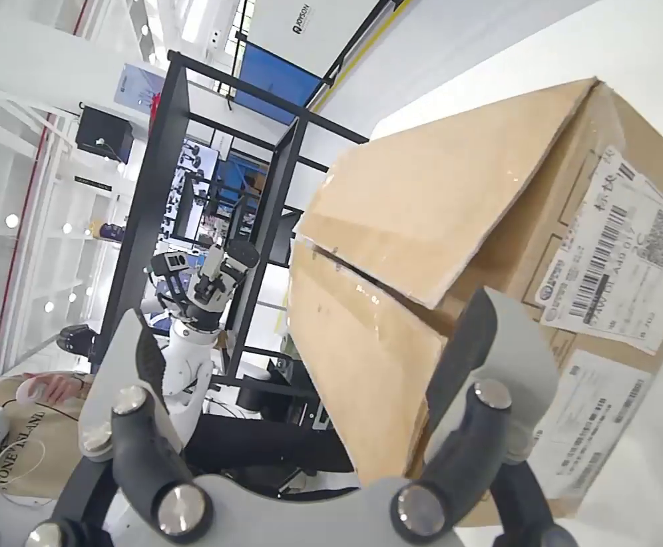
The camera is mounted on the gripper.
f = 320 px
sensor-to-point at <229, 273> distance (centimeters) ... 52.3
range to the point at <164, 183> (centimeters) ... 90.0
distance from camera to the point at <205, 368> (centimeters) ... 53.3
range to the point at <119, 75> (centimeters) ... 322.1
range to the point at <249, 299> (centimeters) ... 85.3
